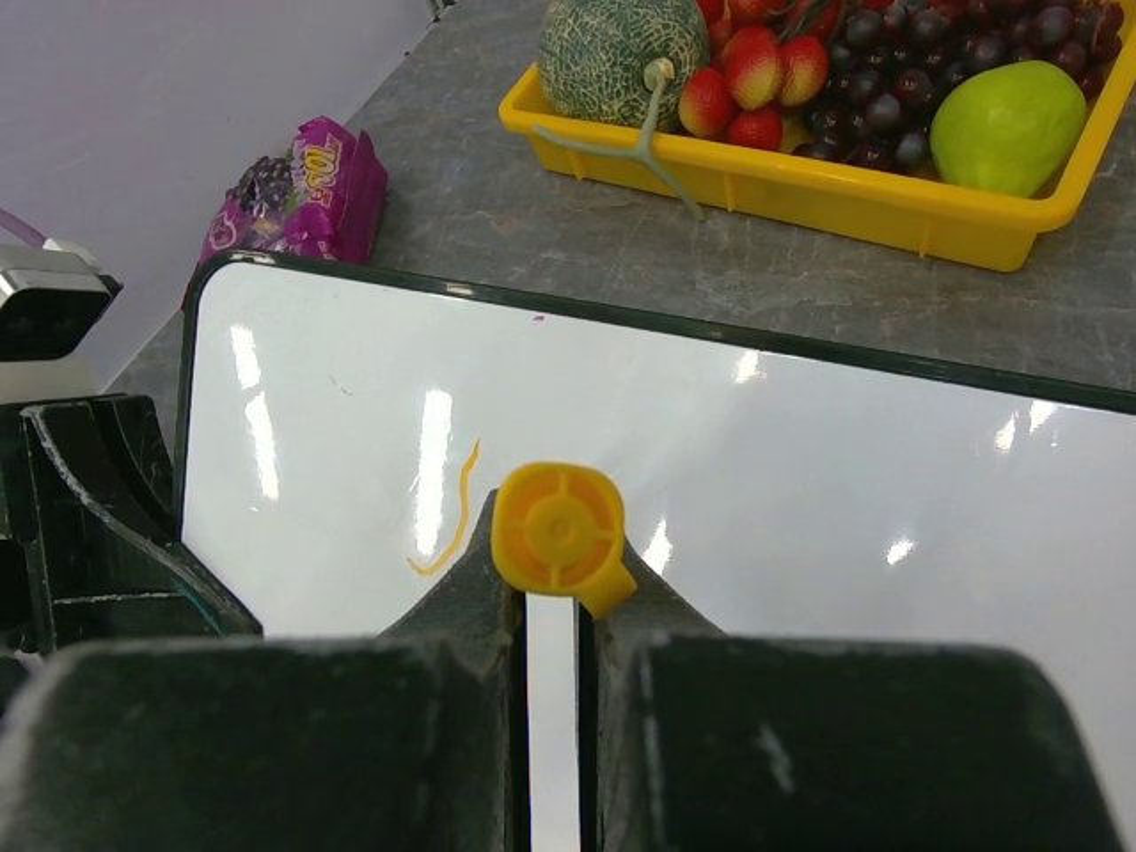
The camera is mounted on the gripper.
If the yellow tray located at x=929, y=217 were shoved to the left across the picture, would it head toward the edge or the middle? The middle
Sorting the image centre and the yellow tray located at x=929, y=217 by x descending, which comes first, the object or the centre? The object
